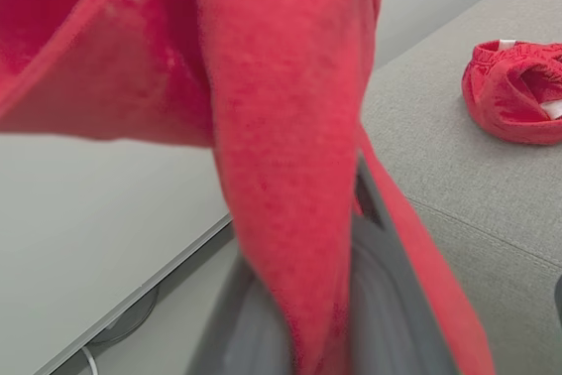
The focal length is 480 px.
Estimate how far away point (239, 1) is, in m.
0.069
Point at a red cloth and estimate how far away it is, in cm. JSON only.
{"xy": [523, 74], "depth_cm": 46.1}
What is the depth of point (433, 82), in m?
0.626
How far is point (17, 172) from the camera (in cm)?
58.3
